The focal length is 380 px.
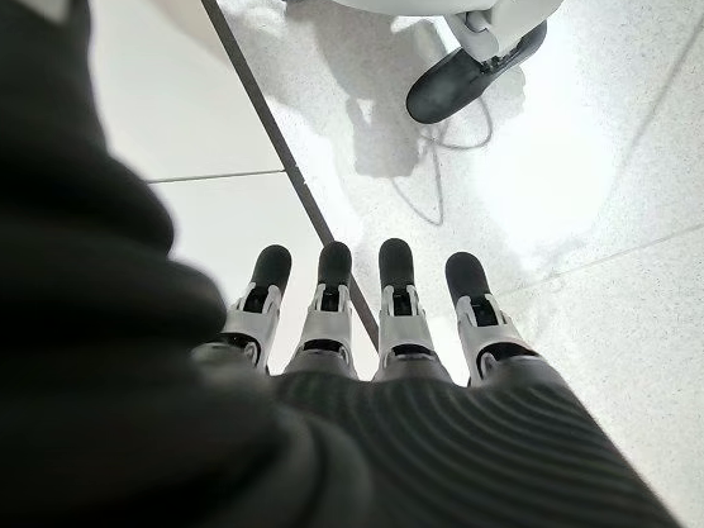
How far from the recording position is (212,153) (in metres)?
0.408

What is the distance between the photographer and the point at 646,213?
50.0 centimetres

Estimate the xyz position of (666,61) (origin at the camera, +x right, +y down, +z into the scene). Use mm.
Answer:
(376, -243, 454)

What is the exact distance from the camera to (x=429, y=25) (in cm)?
52.8

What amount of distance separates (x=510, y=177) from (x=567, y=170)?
0.229 ft

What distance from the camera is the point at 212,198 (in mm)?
378

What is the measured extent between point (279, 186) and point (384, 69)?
243 millimetres

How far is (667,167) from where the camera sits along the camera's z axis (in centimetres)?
48.1

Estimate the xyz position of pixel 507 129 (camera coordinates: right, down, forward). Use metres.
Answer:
(0.214, -0.187, 0.528)

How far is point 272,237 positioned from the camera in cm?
44.7

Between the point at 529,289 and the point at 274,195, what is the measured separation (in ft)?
1.303

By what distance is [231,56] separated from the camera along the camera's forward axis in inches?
21.94

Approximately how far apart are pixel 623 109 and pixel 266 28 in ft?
1.737

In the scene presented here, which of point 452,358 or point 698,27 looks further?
point 452,358

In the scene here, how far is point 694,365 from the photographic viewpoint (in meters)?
0.520

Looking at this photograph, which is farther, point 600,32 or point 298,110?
point 298,110

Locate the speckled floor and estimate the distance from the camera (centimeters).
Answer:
[622,143], 49.0 centimeters

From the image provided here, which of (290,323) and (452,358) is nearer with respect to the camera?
(290,323)
